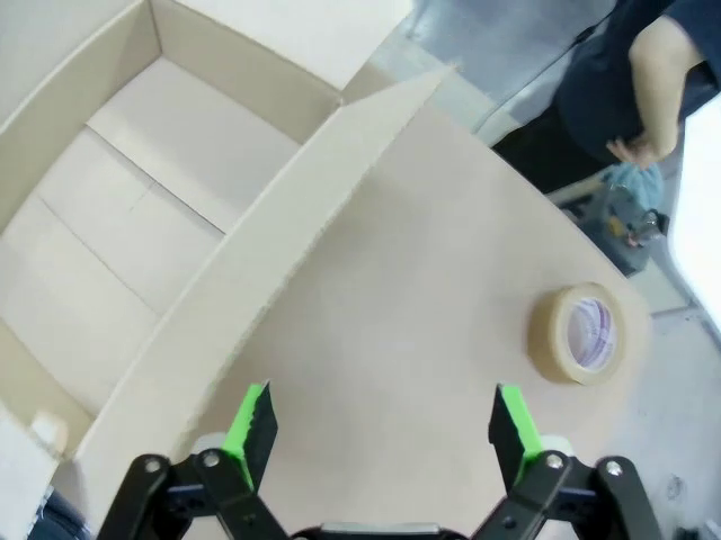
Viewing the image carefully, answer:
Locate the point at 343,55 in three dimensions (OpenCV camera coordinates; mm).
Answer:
(-15, -185, 295)

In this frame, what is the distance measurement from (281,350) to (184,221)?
0.15m

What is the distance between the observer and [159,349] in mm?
238

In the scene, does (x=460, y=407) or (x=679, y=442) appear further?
(x=679, y=442)

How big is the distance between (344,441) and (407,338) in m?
0.12

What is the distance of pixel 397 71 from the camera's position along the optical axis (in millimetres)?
1513

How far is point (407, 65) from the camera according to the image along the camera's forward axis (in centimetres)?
153.3

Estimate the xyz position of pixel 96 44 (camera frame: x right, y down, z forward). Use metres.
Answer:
(-0.260, -0.232, 0.283)

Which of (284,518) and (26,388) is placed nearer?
(26,388)

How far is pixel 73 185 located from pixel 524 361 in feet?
1.70

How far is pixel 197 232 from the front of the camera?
35.9cm

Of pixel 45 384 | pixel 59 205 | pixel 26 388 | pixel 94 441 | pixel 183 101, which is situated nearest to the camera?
pixel 94 441

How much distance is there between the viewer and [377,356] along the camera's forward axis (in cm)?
37.5

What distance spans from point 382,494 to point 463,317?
0.20 meters

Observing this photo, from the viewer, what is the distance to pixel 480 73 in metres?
1.62

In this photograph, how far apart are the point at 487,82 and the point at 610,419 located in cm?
162.7

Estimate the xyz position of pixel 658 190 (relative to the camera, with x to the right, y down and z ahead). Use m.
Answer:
(1.200, -0.363, 1.284)

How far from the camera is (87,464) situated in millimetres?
211

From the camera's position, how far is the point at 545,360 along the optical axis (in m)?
0.39

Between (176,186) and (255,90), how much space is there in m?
0.12

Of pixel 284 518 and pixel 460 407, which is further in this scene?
pixel 460 407

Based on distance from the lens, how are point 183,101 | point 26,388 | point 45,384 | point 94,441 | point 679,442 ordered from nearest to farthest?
point 94,441
point 26,388
point 45,384
point 183,101
point 679,442

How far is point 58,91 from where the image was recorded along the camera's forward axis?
278 millimetres
